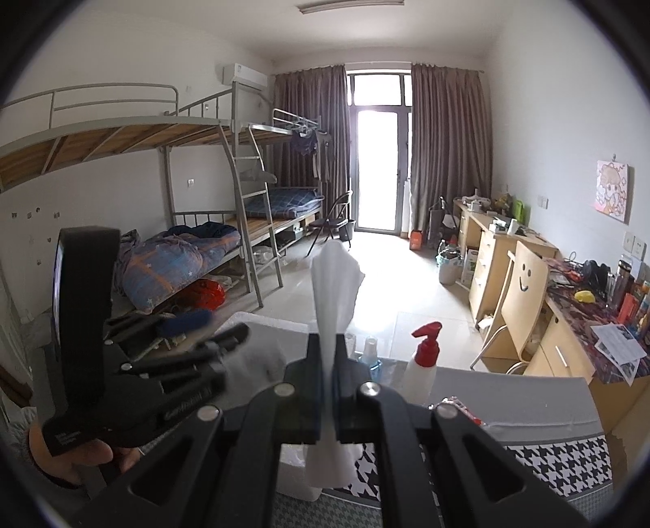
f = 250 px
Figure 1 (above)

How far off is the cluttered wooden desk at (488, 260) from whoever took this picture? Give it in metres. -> It's roughly 1.47 metres from the lens.
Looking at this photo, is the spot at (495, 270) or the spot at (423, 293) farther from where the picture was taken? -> The spot at (423, 293) is farther.
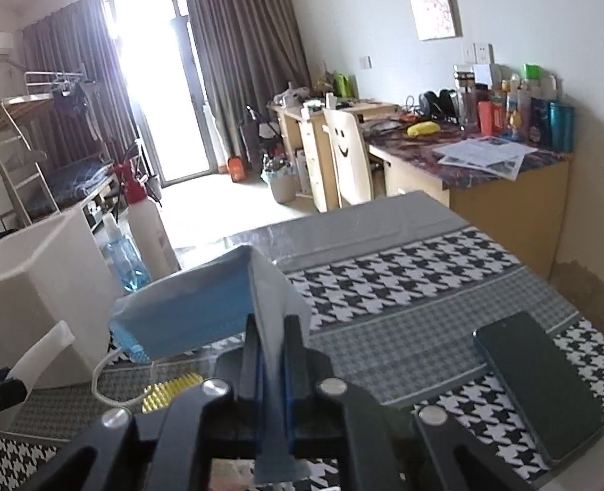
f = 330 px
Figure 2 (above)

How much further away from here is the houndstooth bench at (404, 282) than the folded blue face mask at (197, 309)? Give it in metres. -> By about 0.25 metres.
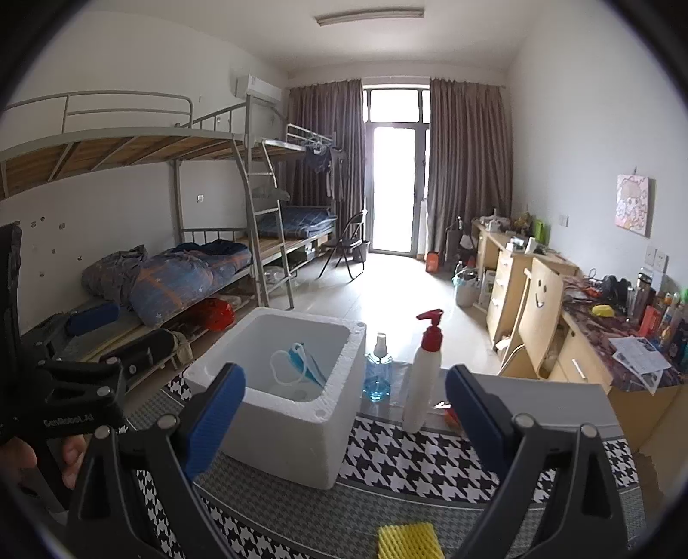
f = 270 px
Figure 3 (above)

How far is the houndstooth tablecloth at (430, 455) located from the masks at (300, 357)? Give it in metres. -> Close to 0.23 metres.
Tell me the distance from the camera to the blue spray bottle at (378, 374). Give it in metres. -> About 0.40 metres from the camera.
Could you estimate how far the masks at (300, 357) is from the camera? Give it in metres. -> The camera is 0.30 metres from the masks at (300, 357).
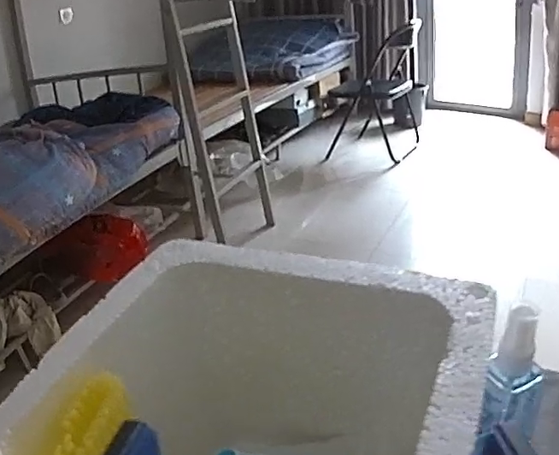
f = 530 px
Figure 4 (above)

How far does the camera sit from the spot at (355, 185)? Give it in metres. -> Roughly 2.55 metres from the viewpoint.
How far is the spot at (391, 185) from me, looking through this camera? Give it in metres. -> That's 2.52 metres.
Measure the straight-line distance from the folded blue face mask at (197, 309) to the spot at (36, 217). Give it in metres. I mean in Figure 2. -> Estimated: 3.24 metres.
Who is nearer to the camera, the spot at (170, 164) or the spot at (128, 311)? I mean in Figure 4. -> It looks like the spot at (128, 311) is nearer.
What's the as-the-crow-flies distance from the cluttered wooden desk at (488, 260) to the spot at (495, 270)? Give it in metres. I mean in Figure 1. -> About 0.10 metres.
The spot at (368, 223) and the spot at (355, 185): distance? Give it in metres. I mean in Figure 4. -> It comes to 0.41 metres.
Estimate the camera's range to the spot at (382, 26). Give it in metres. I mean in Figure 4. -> I'd estimate 3.34 metres.
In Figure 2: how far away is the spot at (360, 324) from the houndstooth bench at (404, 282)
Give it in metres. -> The distance is about 0.09 metres.
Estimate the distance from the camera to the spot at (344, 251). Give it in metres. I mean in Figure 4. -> The camera is 2.01 metres from the spot at (344, 251).
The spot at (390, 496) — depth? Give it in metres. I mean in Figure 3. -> Its depth is about 0.25 metres.
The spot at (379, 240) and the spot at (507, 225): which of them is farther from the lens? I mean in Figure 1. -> That would be the spot at (379, 240).
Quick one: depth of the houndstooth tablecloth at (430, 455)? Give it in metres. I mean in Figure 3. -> Around 0.31 metres.
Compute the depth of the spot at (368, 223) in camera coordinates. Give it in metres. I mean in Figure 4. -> The depth is 2.19 metres.
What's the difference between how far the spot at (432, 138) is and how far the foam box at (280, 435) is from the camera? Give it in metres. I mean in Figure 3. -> It's 2.72 metres farther away.
